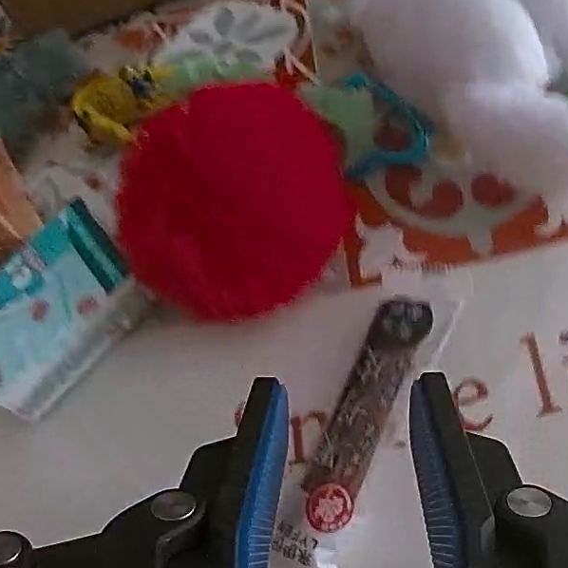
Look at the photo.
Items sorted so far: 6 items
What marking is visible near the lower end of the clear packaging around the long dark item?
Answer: There is a round red emblem with a pale design inside it.
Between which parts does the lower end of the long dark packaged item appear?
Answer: Between the two gripper jaws.
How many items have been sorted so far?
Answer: So far, 6 items have been sorted.
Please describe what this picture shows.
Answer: The picture shows a gripper with two jaws above a cluttered, printed surface holding a fluffy red ball, a long dark item in clear packaging, white fluffy material and various small objects.
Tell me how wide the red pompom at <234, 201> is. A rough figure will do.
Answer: Around 72 millimetres across.
